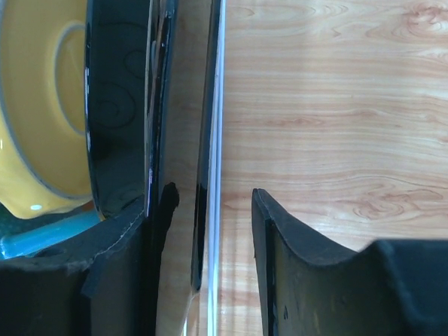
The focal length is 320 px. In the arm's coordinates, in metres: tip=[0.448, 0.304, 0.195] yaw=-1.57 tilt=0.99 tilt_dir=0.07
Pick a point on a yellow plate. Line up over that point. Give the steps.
Yellow plate: pixel (1, 60)
Going straight down, the gripper lands at: (236, 189)
Offset right in the image: about -0.103 m
Offset up in the image: about 0.064 m
Image right, in the arm's axes = (cos(yaw), sin(yaw)) = (cos(-1.57), sin(-1.57)) = (0.001, -1.000)
Image up, in the arm's axes = (-sin(yaw), cos(yaw)) = (1.000, 0.001)
Move = offset right * image right + offset up * image up = -0.103 * (0.001, -1.000) + 0.064 * (1.000, 0.001) = (0.064, 0.103) m
Target = tip + move = (0.448, 0.304) + (0.064, 0.103) = (0.512, 0.407) m
Length of the move = sqrt(0.064^2 + 0.103^2) = 0.121 m
Lined up before moving (within 0.02 m)? 0.121 >= 0.02, so no
